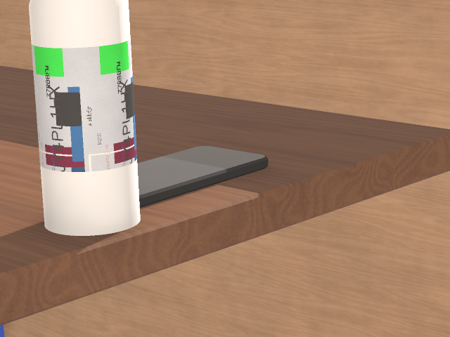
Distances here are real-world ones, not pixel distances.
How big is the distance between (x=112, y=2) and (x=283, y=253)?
0.82 m

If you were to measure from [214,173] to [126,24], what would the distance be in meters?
0.16

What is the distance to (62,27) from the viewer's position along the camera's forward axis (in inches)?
30.10

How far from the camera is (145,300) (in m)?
1.75

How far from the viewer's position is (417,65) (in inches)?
53.76

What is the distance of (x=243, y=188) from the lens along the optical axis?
35.04 inches

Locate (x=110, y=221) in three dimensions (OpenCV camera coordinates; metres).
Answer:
(-0.069, 0.032, 0.795)

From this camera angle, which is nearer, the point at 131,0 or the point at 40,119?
the point at 40,119

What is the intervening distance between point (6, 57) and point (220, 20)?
43.5cm

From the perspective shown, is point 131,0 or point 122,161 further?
point 131,0

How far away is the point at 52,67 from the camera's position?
773 mm

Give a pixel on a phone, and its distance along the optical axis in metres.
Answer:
(193, 171), 0.907 metres

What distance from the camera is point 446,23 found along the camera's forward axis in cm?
133.0

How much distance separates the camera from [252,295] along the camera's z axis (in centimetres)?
160.7

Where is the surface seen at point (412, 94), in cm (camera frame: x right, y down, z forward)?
(19.7, -7.8, 137.7)

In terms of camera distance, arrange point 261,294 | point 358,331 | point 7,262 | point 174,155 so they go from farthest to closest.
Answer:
point 261,294
point 358,331
point 174,155
point 7,262

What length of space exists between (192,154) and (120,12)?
204 mm

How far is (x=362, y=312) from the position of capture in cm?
148.7
